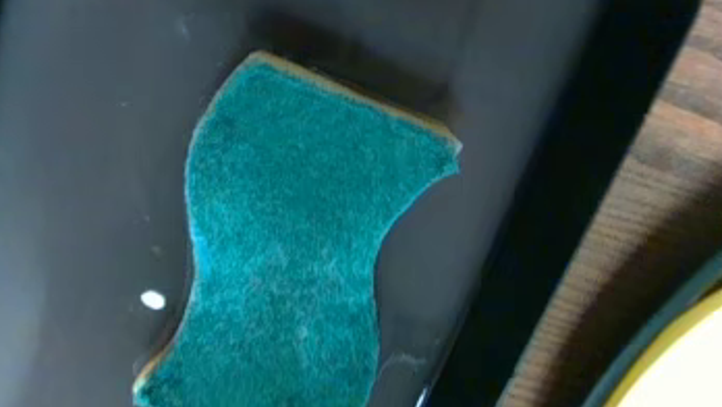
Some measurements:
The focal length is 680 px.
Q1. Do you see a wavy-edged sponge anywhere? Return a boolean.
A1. true

